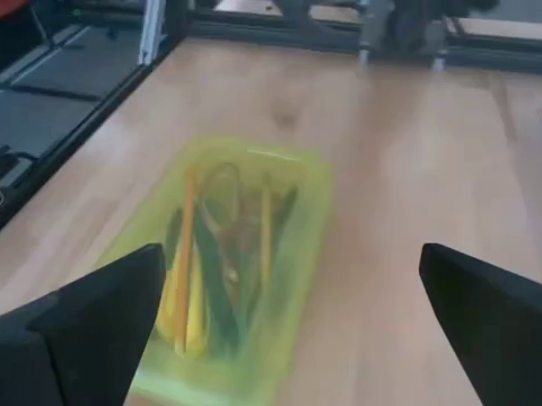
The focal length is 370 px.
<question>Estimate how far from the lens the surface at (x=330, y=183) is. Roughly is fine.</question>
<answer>0.36 meters</answer>
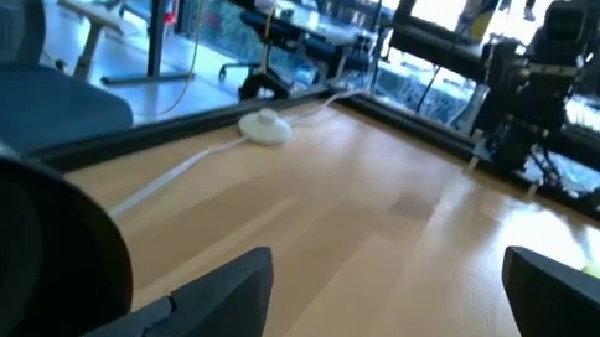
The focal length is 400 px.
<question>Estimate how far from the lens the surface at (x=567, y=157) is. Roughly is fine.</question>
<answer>0.91 meters</answer>
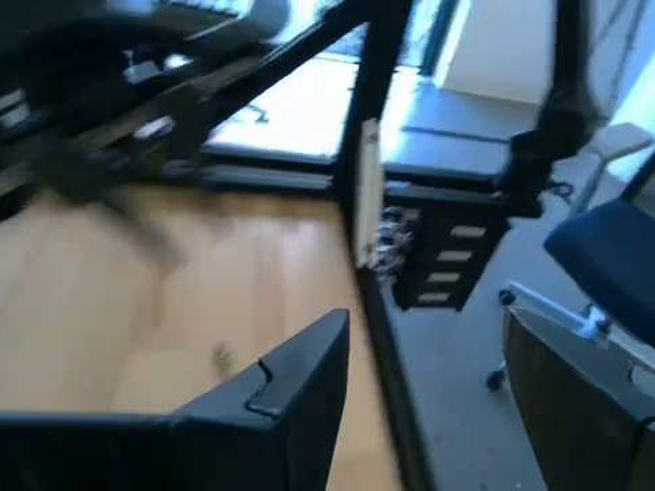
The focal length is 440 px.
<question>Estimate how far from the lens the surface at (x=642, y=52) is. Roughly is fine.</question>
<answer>2.80 meters</answer>
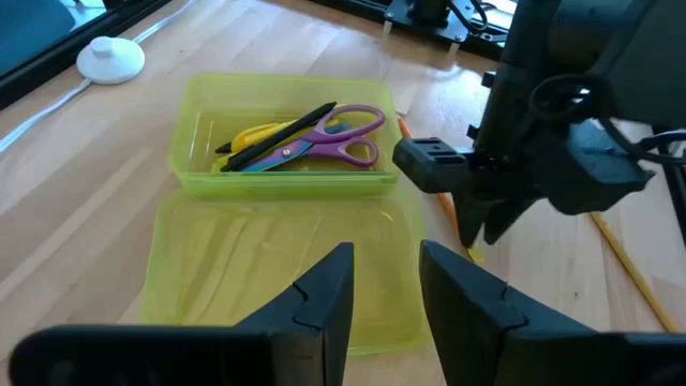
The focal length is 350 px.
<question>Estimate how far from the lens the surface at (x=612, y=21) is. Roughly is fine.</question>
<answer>0.16 meters</answer>
